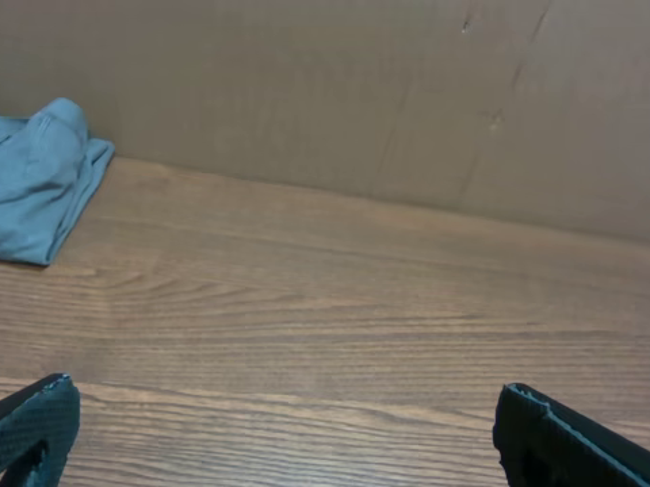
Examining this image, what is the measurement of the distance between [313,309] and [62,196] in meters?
0.263

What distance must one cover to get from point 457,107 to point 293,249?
313 mm

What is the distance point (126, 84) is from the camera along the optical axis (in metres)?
0.522

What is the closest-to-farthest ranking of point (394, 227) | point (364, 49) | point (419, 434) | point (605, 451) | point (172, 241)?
point (605, 451) → point (419, 434) → point (172, 241) → point (364, 49) → point (394, 227)

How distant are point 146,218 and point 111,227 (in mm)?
41

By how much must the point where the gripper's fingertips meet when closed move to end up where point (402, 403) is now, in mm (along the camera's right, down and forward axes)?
(66, 85, 236)

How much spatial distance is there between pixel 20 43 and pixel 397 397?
551 millimetres

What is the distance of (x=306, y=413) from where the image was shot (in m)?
0.300

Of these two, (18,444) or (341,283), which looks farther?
(341,283)

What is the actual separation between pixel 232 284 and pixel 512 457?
0.331 m

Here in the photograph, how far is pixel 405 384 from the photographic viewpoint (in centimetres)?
34.9

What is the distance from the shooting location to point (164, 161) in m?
0.583

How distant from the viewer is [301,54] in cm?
53.6

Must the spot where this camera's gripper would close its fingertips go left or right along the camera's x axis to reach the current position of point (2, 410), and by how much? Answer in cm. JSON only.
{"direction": "left", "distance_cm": 4.6}

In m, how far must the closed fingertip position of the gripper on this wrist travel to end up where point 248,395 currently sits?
0.220

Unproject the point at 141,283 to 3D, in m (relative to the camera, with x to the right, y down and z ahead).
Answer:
(-0.158, 0.034, 0.368)

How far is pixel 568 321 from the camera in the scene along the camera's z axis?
19.71 inches

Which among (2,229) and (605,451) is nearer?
(605,451)

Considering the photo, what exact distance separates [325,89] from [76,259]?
1.181ft

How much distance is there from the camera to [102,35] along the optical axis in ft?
1.598

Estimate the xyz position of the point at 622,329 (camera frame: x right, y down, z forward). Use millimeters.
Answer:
(331, 96, 514)

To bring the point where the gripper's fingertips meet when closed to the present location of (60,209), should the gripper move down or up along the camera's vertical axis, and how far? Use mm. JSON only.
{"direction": "up", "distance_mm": 66}

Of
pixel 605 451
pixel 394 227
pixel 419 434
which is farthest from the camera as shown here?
pixel 394 227

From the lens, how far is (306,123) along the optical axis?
58.6cm

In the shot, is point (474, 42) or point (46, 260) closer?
point (46, 260)

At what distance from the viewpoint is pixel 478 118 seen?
623mm

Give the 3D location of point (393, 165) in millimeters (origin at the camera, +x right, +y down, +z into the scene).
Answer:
(97, -112, 642)
